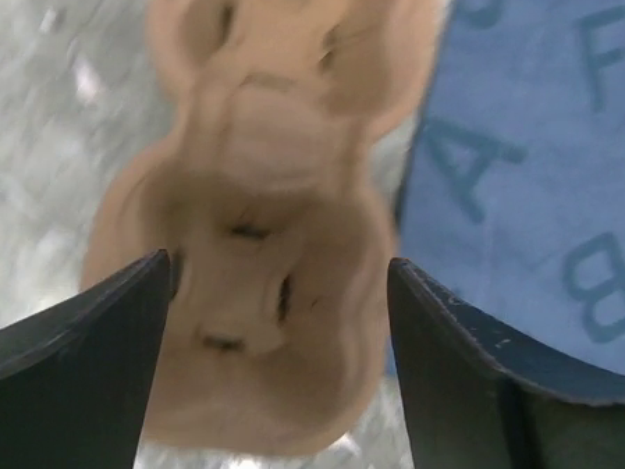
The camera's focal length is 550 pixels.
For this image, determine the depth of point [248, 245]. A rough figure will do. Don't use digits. twenty-two centimetres
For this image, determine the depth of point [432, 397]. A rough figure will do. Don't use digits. ten centimetres
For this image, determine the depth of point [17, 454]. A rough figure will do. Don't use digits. seven centimetres
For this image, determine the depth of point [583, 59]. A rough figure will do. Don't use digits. thirty centimetres
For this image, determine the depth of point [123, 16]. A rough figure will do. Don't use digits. twenty-four centimetres
